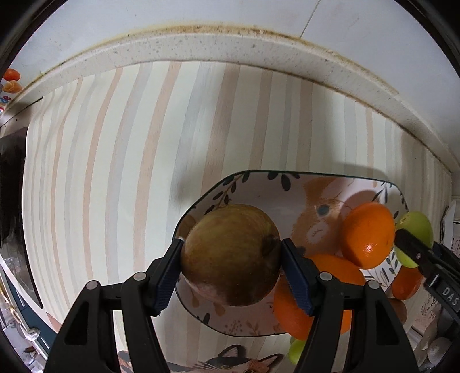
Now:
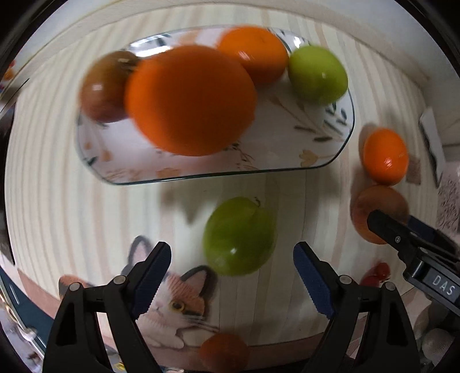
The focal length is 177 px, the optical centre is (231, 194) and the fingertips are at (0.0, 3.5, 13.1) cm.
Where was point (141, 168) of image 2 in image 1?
[257, 321]
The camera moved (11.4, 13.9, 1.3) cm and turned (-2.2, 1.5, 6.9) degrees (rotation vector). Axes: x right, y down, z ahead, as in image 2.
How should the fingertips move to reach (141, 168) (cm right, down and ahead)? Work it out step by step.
Same point in image 1: (257, 321)
Lens distortion: too large to triangulate
Depth: about 13.4 cm
Right of the camera: about -7.6 cm
Down from the camera: about -2.2 cm
Offset = (right, down, depth) - fingertips = (-7.6, -2.2, 13.4) - (0.0, 3.5, 13.1) = (-7.6, -5.7, 0.3) cm
If I closed now, would that point be between the fingertips? no
